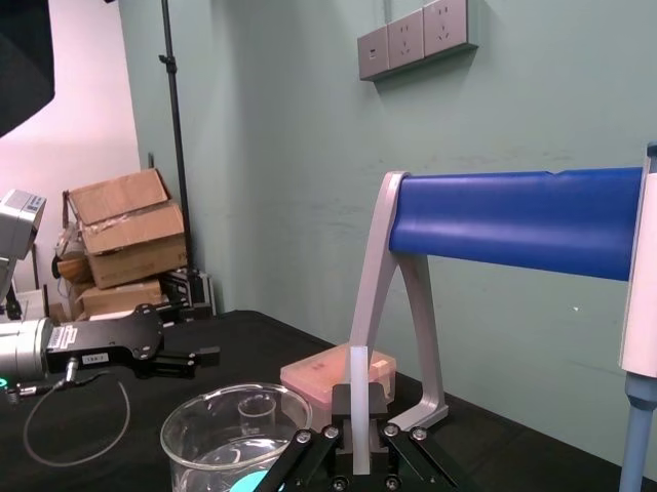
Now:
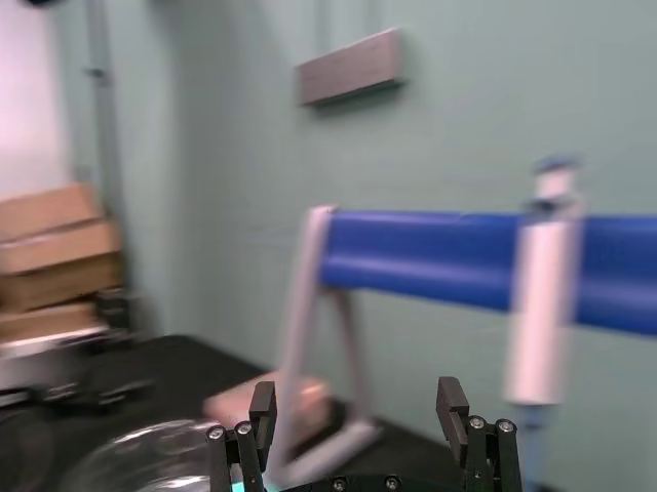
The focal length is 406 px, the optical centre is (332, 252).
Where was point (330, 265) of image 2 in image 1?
[403, 232]
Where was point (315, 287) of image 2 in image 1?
[387, 255]
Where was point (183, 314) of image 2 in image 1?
[246, 292]
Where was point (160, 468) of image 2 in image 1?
[241, 428]
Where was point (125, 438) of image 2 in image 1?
[208, 396]
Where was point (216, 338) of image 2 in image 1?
[278, 316]
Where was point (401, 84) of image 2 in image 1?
[473, 48]
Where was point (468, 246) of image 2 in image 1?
[565, 206]
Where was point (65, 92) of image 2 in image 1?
[135, 83]
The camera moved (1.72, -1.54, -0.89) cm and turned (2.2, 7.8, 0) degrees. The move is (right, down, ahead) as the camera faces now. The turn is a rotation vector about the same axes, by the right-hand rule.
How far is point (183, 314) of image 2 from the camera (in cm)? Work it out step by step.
Match in image 1: (246, 292)
Lens distortion: small
Corrected for the turn = (246, 292) rotated by (-2.2, -7.8, 0) degrees = (186, 310)
Parallax in y = 310 - 314 = -4 px, too small to triangulate
Estimated depth ≈ 148.4 cm
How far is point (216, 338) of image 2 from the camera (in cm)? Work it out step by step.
Match in image 1: (278, 316)
Lens distortion: small
Corrected for the turn = (278, 316) rotated by (-2.2, -7.8, 0) degrees = (220, 334)
Parallax in x = 220 - 216 = 4 px, too small to triangulate
Estimated depth ≈ 134.7 cm
